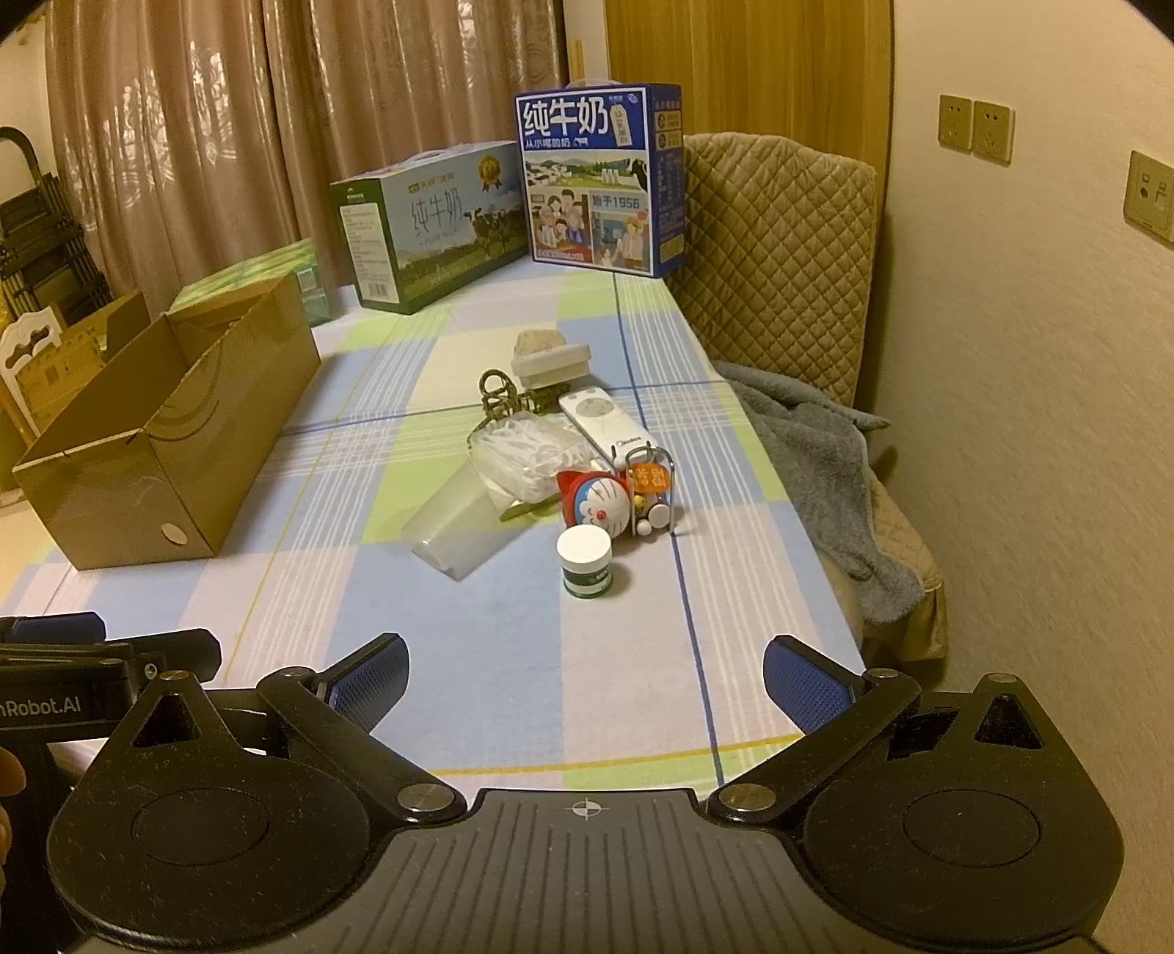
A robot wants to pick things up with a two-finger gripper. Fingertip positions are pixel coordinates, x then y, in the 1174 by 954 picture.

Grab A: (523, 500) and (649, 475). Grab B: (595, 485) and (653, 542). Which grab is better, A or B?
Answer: B

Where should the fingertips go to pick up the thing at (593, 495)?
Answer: [[553, 515], [683, 487]]

